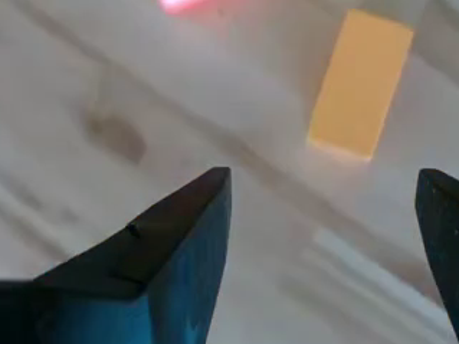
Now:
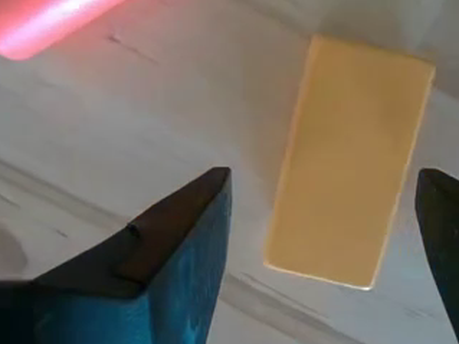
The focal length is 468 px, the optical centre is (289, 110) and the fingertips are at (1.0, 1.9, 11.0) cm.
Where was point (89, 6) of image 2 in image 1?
out of view
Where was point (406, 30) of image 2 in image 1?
[401, 20]
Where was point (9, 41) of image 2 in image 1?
out of view
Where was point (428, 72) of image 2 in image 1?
[410, 32]
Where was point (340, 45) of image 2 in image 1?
[363, 15]
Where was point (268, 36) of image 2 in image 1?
[317, 17]
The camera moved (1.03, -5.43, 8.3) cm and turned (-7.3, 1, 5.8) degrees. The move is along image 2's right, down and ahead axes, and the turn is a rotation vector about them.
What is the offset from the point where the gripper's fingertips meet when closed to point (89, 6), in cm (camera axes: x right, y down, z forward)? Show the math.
Same point in image 1: out of view, so can't triangulate
Depth by eye ≈ 12.2 cm
Right of the camera = (x - centre x) · depth / focal length = (89 - 289) · 12.2 / 468 = -5.2 cm
Down from the camera = (y - centre y) · depth / focal length = (6 - 110) · 12.2 / 468 = -2.7 cm
Offset = (right, down, depth) - fingertips = (-5.2, -2.7, 12.2) - (1.0, 1.9, 11.0) = (-6.2, -4.6, 1.2) cm
Would closing now pinch that exact spot? no
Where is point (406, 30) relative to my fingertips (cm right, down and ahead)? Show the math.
Same point in image 1: (401, 20)
Lens distortion: small
With the camera's turn undone = (401, 20) rotated by (7.3, -1, -5.8) degrees = (383, -54)
Parallax in y = -54 - 30 = -84 px
Pixels from centre = -54 - 110 = -164 px
Depth = (focal length · move down - pixels from centre · move ahead) / parallax = (468 · (-5.43) - (-164) · 8.3) / (-84) = (-2541.24 - (-1361.2)) / (-84) = -1180.04 / (-84) = 14.0 cm
Right of the camera = (x - centre x) · depth / focal length = (406 - 289) · 14.0 / 468 = 3.5 cm
Down from the camera = (y - centre y) · depth / focal length = (30 - 110) · 14.0 / 468 = -2.4 cm
Offset = (right, down, depth) - fingertips = (3.5, -2.4, 14.0) - (1.0, 1.9, 11.0) = (2.5, -4.3, 3.0) cm
Would closing now pinch that exact spot? no
